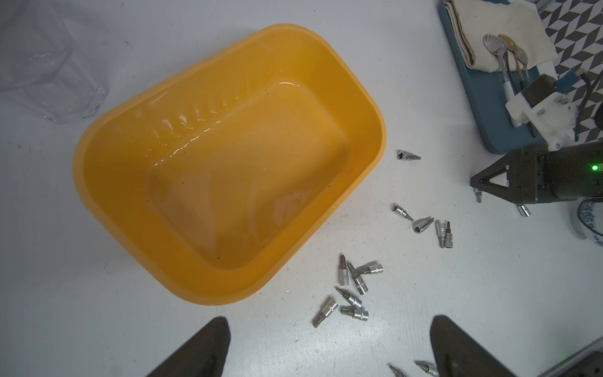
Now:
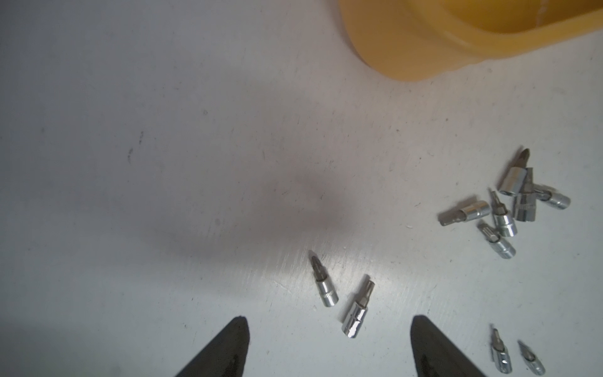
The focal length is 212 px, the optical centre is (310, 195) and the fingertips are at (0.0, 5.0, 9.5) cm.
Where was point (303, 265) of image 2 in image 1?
out of view
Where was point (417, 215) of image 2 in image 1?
[298, 330]
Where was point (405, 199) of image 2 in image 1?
[285, 325]
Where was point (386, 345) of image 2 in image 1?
out of view
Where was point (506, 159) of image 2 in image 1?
[335, 265]
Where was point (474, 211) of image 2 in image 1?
[328, 309]
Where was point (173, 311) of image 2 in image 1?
out of view
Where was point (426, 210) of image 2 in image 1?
[302, 323]
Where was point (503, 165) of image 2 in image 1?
[335, 269]
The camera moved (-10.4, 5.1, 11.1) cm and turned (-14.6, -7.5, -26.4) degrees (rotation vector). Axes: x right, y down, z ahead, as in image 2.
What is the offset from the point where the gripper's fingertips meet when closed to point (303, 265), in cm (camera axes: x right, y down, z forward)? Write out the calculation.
Match in image 1: out of view, so can't triangulate
Depth ≈ 14.3 cm
Right of the camera ≈ -0.5 cm
Down from the camera ≈ 4.5 cm
Offset = (right, down, depth) - fingertips = (-0.5, 4.5, 14.3) - (0.0, 5.0, 9.5) = (-0.5, -0.5, 4.8) cm
Is that point where the fingertips would close? no
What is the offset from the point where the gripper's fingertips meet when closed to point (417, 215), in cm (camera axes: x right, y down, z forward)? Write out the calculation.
Match in image 1: (298, 330)
Lens distortion: small
With the camera's turn undone = (298, 330) rotated by (14.6, 7.5, 26.4) degrees = (284, 253)
Shift in x = 284 - 417 = -133 px
Pixels from centre = 284 - 310 = -26 px
Depth = (focal length * move right - pixels from centre * move ahead) / shift = (212 * (-10.4) - (-26) * 11.1) / (-133) = (-2204.8 - (-288.6)) / (-133) = -1916.2 / (-133) = 14.4 cm
Right of the camera = (x - centre x) * depth / focal length = (417 - 310) * 14.4 / 212 = 7.3 cm
Down from the camera = (y - centre y) * depth / focal length = (215 - 195) * 14.4 / 212 = 1.4 cm
Offset = (right, down, depth) - fingertips = (7.3, 1.4, 14.4) - (0.0, 5.0, 9.5) = (7.3, -3.6, 4.9) cm
Is that point where the fingertips would close? no
